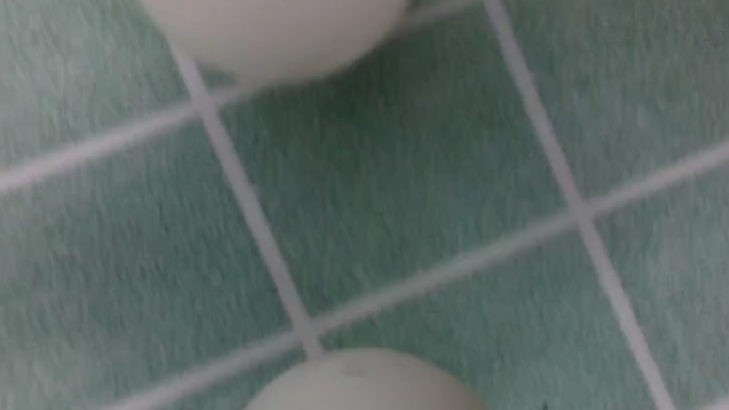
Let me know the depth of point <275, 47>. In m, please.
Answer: That's 0.117 metres.
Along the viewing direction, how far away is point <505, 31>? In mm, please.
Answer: I'd estimate 154 millimetres.
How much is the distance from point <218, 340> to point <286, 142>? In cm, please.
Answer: Approximately 3.4 centimetres.
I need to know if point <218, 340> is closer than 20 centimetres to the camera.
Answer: yes
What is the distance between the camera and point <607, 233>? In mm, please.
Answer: About 153 millimetres.
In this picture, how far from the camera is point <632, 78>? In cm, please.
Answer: Close to 15.6 centimetres.
